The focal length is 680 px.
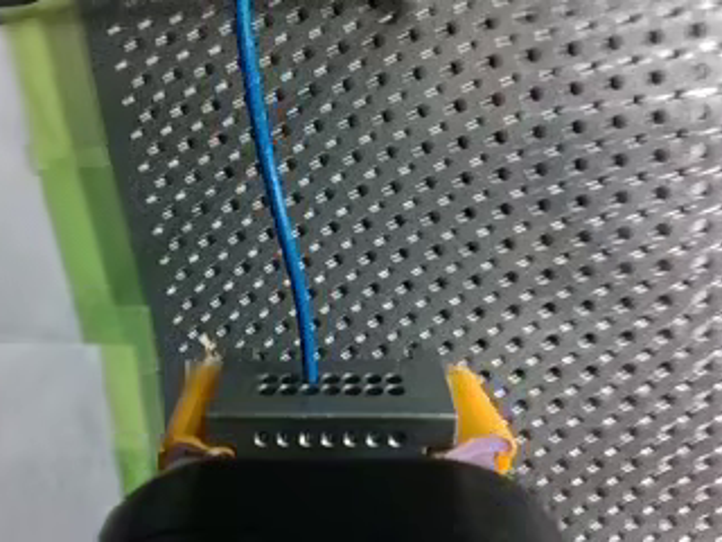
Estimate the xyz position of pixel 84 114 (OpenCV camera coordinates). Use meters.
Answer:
(-0.170, -0.097, 0.413)

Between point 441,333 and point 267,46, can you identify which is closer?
point 267,46

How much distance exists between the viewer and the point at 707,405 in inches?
15.75

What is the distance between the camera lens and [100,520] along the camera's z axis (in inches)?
19.49

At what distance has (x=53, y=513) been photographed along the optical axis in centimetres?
50.5

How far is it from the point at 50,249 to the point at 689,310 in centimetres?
39.1

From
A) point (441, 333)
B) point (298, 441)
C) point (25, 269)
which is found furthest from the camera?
point (25, 269)

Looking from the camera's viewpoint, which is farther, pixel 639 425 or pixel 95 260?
pixel 95 260

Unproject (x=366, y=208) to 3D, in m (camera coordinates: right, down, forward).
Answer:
(0.003, -0.036, 0.401)

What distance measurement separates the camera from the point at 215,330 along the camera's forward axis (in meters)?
0.436

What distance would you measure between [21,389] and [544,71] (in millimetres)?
406

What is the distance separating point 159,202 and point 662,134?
0.948 feet

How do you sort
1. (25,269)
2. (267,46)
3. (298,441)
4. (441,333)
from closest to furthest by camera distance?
1. (298,441)
2. (267,46)
3. (441,333)
4. (25,269)

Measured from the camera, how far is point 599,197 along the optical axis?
0.380 meters

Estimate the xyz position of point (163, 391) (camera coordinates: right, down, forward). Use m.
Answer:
(-0.134, 0.082, 0.454)

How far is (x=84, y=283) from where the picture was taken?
0.443 metres

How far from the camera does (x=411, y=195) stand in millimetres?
395

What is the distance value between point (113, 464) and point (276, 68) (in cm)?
29.9

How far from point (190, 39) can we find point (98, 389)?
9.55 inches

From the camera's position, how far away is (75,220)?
43.2cm

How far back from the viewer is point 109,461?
47.8 cm

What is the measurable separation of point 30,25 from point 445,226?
10.89 inches
